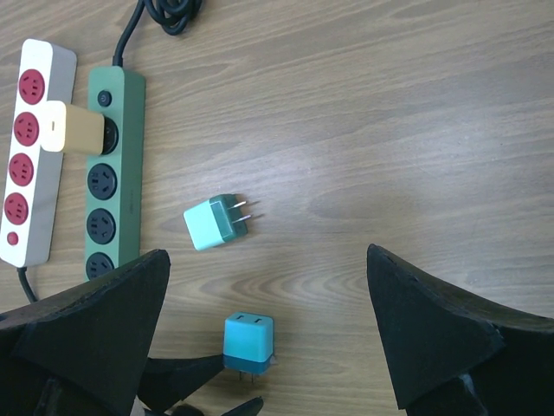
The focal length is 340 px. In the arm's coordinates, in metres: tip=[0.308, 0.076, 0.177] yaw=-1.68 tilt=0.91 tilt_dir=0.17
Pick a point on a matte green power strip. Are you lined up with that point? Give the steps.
Matte green power strip: pixel (125, 86)
Going straight down, the gripper lands at: (333, 230)
Gap right in the picture ≈ -0.188 m
Gap up in the picture ≈ 0.136 m
Picture right, in the arm's axes = (cos(yaw), sin(yaw)) = (cos(-1.68), sin(-1.68)) = (-0.109, -0.994)
Picture up, in the arm's axes = (-sin(yaw), cos(yaw)) = (0.994, -0.109)
Move = gap right × picture right + gap up × picture up = -0.188 × (-0.109, -0.994) + 0.136 × (0.994, -0.109) = (0.156, 0.172) m
Target = tip + move = (0.308, 0.076) + (0.156, 0.172) = (0.464, 0.248) m
Length of the move = √(0.156² + 0.172²) = 0.232 m
Lined up (within 0.02 m)? 0.232 ≥ 0.02, so no
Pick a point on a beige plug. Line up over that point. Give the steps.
Beige plug: pixel (72, 129)
Going straight down, the gripper lands at: (333, 230)
Gap right in the picture ≈ -0.207 m
Gap up in the picture ≈ 0.089 m
Picture right, in the arm's axes = (cos(yaw), sin(yaw)) = (cos(-1.68), sin(-1.68)) = (-0.109, -0.994)
Picture up, in the arm's axes = (-sin(yaw), cos(yaw)) = (0.994, -0.109)
Move = gap right × picture right + gap up × picture up = -0.207 × (-0.109, -0.994) + 0.089 × (0.994, -0.109) = (0.111, 0.196) m
Target = tip + move = (0.308, 0.076) + (0.111, 0.196) = (0.419, 0.272) m
Length of the move = √(0.111² + 0.196²) = 0.225 m
Already lined up (within 0.02 m)? 0.225 ≥ 0.02, so no
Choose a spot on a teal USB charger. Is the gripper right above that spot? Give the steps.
Teal USB charger: pixel (214, 221)
Going straight down, the gripper lands at: (333, 230)
Gap right in the picture ≈ -0.098 m
Gap up in the picture ≈ 0.008 m
Picture right, in the arm's axes = (cos(yaw), sin(yaw)) = (cos(-1.68), sin(-1.68)) = (-0.109, -0.994)
Picture up, in the arm's axes = (-sin(yaw), cos(yaw)) = (0.994, -0.109)
Move = gap right × picture right + gap up × picture up = -0.098 × (-0.109, -0.994) + 0.008 × (0.994, -0.109) = (0.019, 0.097) m
Target = tip + move = (0.308, 0.076) + (0.019, 0.097) = (0.327, 0.173) m
Length of the move = √(0.019² + 0.097²) = 0.099 m
Lined up (within 0.02 m)? 0.099 ≥ 0.02, so no
